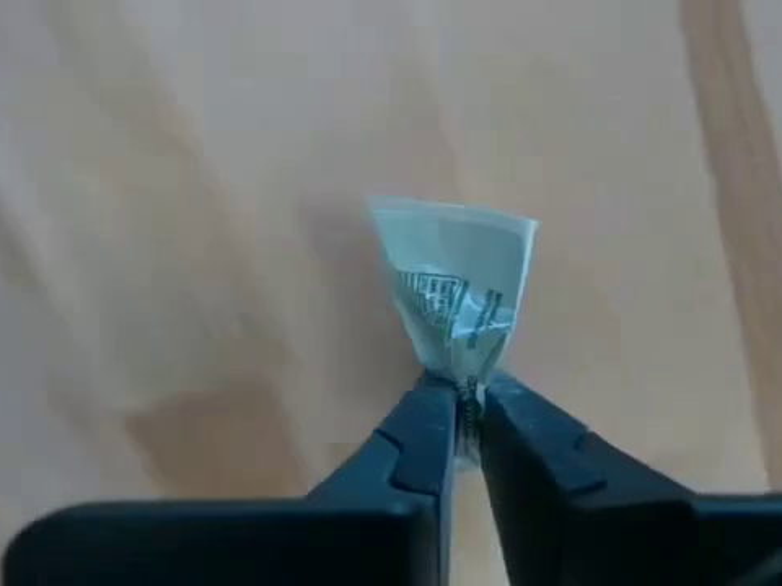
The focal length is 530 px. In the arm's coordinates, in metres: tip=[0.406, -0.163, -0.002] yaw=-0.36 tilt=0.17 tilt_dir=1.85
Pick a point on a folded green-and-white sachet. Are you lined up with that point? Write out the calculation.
Folded green-and-white sachet: pixel (452, 301)
Spot straight below the gripper: (467, 377)
Gap right in the picture ≈ -0.003 m
Gap up in the picture ≈ 0.020 m
Picture right, in the arm's axes = (cos(yaw), sin(yaw)) = (cos(-0.36), sin(-0.36)) = (0.936, -0.352)
Picture up, in the arm's axes = (-sin(yaw), cos(yaw)) = (0.352, 0.936)
Move = gap right · picture right + gap up · picture up = -0.003 · (0.936, -0.352) + 0.020 · (0.352, 0.936) = (0.004, 0.020) m
Goal = tip + move = (0.406, -0.163) + (0.004, 0.020) = (0.410, -0.143) m
Distance to move = √(0.004² + 0.020²) = 0.02040 m
Lined up (within 0.02 m)? 0.02040 ≥ 0.02, so no
